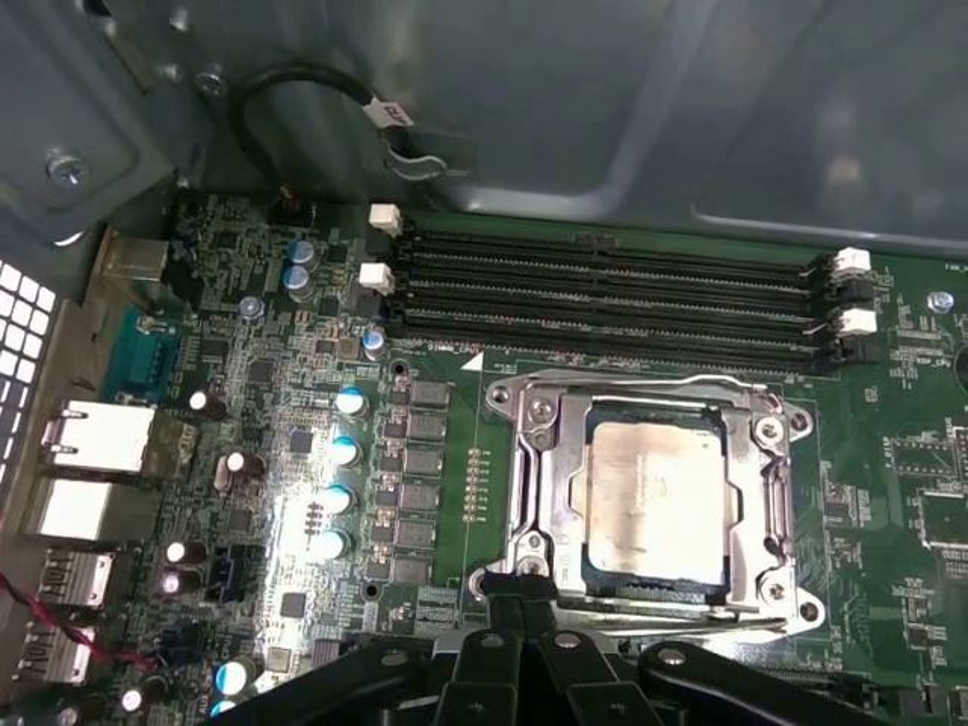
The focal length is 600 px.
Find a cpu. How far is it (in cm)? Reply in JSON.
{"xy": [654, 501], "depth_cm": 17.3}
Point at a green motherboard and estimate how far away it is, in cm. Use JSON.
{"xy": [440, 501], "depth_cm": 17.9}
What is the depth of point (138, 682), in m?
0.15
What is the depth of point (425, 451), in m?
0.18
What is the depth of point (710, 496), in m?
0.17
